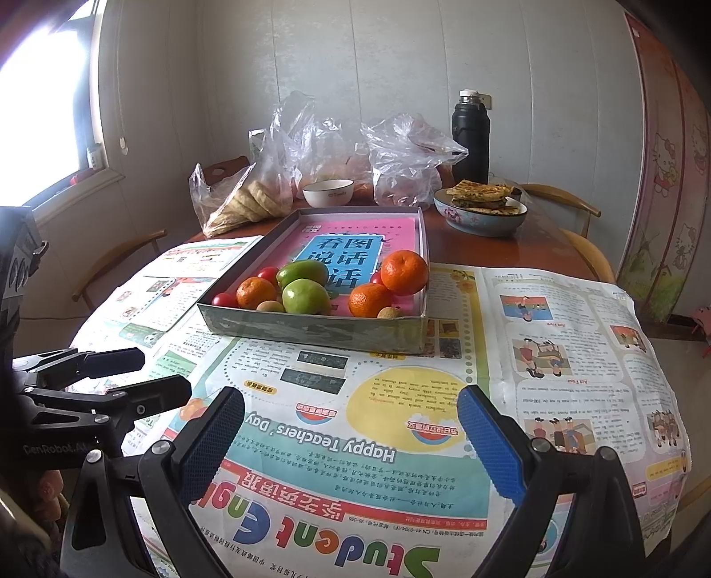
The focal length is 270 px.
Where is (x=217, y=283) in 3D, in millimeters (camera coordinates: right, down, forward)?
(-155, -31, 287)

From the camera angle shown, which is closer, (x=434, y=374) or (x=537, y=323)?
(x=434, y=374)

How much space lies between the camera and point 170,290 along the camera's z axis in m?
0.36

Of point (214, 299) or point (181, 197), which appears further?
point (181, 197)

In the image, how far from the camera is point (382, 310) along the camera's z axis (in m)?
0.23

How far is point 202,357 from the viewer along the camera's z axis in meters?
0.24

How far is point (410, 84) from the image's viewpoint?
0.86 m

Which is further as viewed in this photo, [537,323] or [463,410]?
[537,323]

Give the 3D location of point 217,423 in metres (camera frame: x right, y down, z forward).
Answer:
(-0.049, 0.041, 0.085)

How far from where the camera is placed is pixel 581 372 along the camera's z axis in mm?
183

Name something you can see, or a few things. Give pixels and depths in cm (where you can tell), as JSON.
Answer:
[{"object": "shallow cardboard box lid", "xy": [311, 331], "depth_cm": 23.1}, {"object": "round wooden bench", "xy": [594, 256]}, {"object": "white bowl", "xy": [328, 191], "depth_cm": 52.0}, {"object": "black flask", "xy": [470, 133], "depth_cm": 51.9}, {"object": "patterned bowl", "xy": [480, 220], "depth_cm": 39.0}]

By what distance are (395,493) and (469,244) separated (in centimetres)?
37.4

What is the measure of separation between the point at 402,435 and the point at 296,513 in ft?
0.29

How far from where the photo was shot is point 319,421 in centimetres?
18.3

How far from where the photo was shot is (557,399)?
0.17m

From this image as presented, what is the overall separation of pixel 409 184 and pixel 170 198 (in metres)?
1.16

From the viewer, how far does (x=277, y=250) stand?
1.319ft

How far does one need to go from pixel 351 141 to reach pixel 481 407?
23.61 inches
